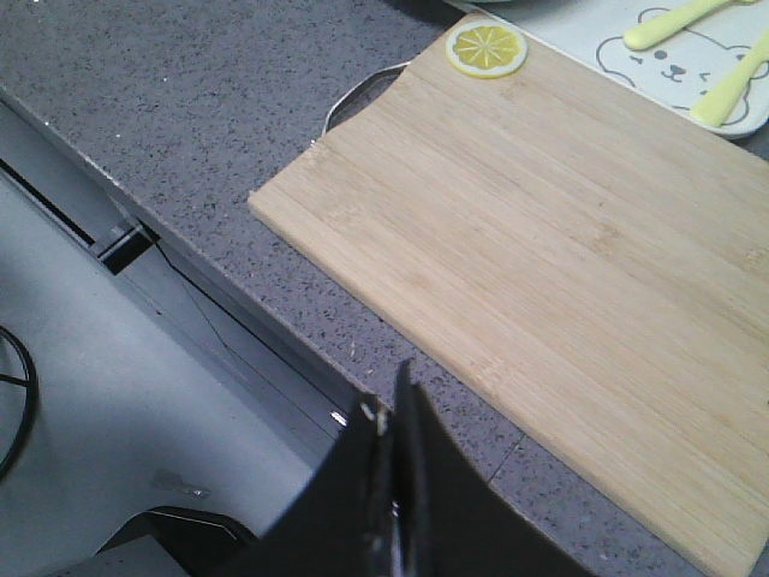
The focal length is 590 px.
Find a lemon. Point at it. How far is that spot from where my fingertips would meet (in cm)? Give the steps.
Where the fingertips would meet: at (395, 436), depth: about 11.7 cm
Lemon: at (487, 47), depth: about 42.9 cm
Forward = object depth - fingertip depth = 42.9 - 11.7 = 31.2 cm
Right of the fingertips: about 7.4 cm
Down from the fingertips: about -19.6 cm
Distance = sqrt(forward^2 + right^2 + down^2) = sqrt(31.2^2 + 7.4^2 + (-19.6)^2) = 37.6 cm
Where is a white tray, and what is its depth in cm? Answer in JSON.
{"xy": [583, 29], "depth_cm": 46.2}
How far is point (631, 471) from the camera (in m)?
0.289
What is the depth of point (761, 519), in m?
0.277
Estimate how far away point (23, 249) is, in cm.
136.2
